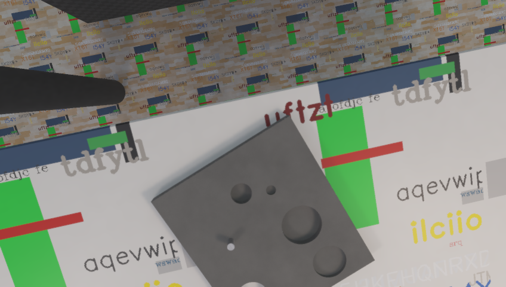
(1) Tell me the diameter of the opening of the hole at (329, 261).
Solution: 1.6 inches.
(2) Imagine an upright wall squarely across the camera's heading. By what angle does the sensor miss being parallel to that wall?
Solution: 80°.
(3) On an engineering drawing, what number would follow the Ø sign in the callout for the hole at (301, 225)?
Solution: 1.9 inches.
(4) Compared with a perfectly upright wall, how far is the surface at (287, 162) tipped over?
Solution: 90°.
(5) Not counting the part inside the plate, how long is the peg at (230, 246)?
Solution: 0.5 inches.
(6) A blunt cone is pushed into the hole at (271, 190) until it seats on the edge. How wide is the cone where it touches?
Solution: 0.5 inches.
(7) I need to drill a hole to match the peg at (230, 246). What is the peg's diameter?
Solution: 0.3 inches.
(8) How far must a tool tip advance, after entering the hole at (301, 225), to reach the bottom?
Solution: 0.4 inches.
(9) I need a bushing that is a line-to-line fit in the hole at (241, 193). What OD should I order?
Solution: 1.0 inches.
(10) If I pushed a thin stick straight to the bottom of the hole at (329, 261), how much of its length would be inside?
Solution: 0.2 inches.
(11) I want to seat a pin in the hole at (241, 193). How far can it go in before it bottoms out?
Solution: 0.3 inches.
